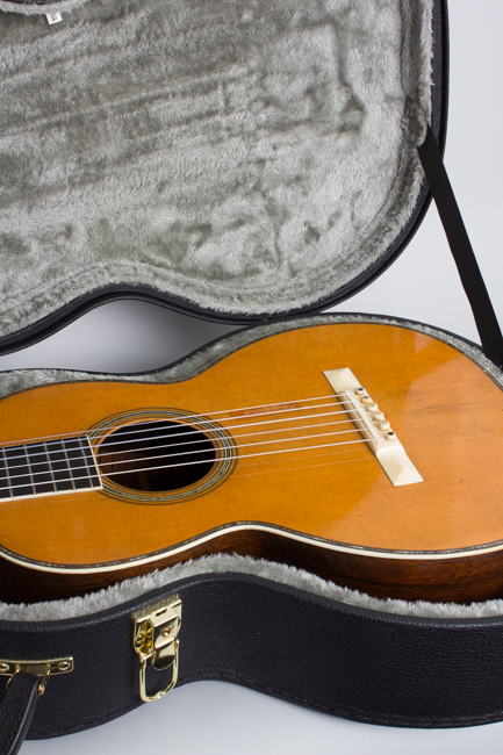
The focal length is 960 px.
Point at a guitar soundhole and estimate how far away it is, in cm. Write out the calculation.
Position in the image: (156, 457)
Edge pixels: (98, 458), (215, 454)
Apparent size = √((215 - 98)² + (458 - 454)²) = 117 px
True size ≈ 10.5 cm
Distance = focal length · true size / apparent size = 960 · 10.5 / 117 = 86.2 cm
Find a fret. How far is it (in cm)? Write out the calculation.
Position in the image: (40, 468)
Edge pixels: (34, 443), (45, 493)
Apparent size = √((45 - 34)² + (493 - 443)²) = 51 px
True size ≈ 4.1 cm
Distance = focal length · true size / apparent size = 960 · 4.1 / 51 = 77.2 cm
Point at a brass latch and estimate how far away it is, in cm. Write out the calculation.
Position in the image: (158, 642)
Edge pixels: (151, 702), (164, 601)
Apparent size = √((164 - 151)² + (702 - 601)²) = 102 px
True size ≈ 7.7 cm
Distance = focal length · true size / apparent size = 960 · 7.7 / 102 = 72.5 cm
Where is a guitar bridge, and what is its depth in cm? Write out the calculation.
Position in the image: (373, 428)
Edge pixels: (333, 369), (411, 483)
Apparent size = √((411 - 333)² + (483 - 369)²) = 138 px
True size ≈ 12.0 cm
Distance = focal length · true size / apparent size = 960 · 12.0 / 138 = 83.5 cm
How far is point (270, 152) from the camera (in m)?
0.971
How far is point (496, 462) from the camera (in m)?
0.802
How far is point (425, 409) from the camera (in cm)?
86.2
